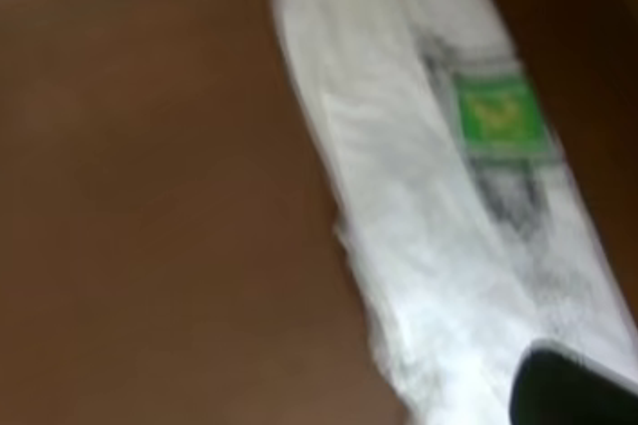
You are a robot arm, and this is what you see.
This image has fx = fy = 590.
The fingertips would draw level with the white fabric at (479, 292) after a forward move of 22.0 cm.
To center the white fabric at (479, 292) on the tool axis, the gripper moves 14.6 cm right and 15.2 cm down.
